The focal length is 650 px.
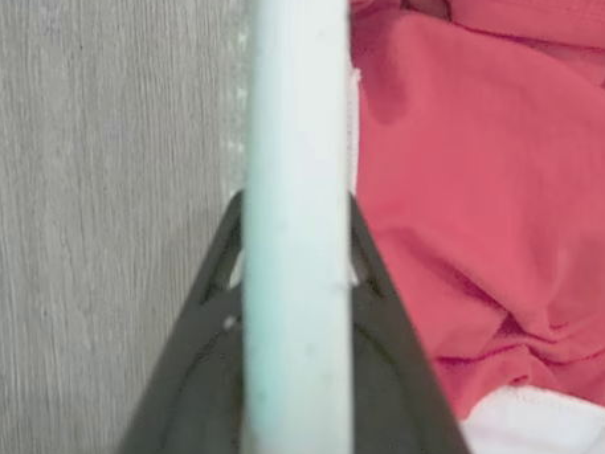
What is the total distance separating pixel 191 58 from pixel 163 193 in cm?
9.5

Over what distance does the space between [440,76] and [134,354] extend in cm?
35.7

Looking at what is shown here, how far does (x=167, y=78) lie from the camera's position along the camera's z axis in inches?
16.96

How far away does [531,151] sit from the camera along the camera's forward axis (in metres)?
0.17

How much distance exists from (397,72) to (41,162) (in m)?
0.32

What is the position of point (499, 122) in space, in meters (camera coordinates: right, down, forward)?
(0.054, -0.029, 0.174)

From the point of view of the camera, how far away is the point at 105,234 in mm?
442

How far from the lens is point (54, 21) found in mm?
401

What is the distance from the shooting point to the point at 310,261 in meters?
0.07

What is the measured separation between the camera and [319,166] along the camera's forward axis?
0.224ft

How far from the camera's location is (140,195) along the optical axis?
1.454ft

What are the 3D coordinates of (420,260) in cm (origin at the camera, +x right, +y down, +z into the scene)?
(3.1, 0.8, 17.4)

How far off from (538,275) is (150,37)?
1.064ft

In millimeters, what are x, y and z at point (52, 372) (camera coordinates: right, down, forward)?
(-166, 94, 449)

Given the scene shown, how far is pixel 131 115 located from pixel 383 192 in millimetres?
301

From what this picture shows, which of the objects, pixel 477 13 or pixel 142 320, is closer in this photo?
pixel 477 13

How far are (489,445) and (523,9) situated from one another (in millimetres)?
125

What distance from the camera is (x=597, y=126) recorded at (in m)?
0.18

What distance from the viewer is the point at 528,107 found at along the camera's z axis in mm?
174
